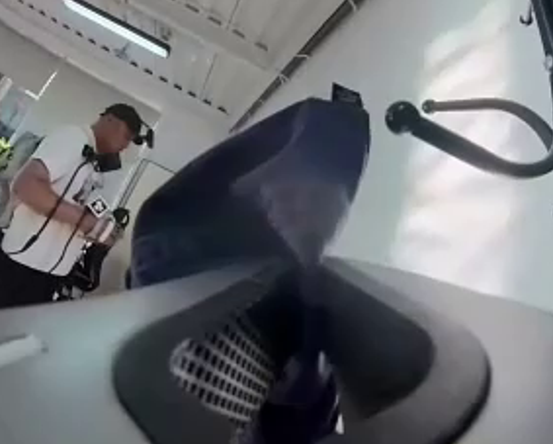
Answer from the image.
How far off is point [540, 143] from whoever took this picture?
0.35 m
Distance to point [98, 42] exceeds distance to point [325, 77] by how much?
1.69 m
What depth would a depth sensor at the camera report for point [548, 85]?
0.33 m
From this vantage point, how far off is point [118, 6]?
2.12 m
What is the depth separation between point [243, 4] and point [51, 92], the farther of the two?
1.43 m
